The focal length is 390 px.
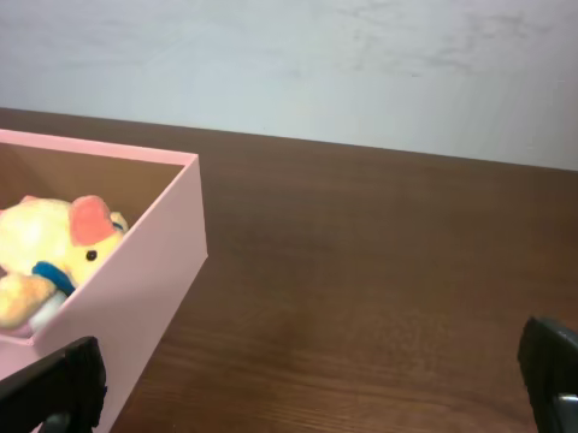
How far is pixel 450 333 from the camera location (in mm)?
303

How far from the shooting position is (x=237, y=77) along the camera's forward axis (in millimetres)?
575

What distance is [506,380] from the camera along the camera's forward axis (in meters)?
0.271

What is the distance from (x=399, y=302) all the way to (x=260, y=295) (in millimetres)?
117

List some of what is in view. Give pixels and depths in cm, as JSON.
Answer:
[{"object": "container", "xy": [146, 277], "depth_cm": 25.3}, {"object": "plush", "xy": [37, 251], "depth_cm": 25.5}]

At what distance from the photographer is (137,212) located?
0.350 meters

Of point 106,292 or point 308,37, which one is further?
point 308,37

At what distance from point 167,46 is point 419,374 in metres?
0.534

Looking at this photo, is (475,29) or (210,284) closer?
(210,284)

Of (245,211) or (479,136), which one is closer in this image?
(245,211)

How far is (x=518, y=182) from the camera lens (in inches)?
20.43

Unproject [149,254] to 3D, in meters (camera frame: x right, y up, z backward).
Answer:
(-0.089, -0.024, -0.252)

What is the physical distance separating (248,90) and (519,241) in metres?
0.411

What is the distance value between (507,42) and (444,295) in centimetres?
36.7

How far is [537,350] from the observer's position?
0.273 ft

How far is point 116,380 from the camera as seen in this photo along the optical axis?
9.03 inches

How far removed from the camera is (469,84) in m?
0.534

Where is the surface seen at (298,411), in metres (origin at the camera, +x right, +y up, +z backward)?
(0.006, -0.124, -0.247)
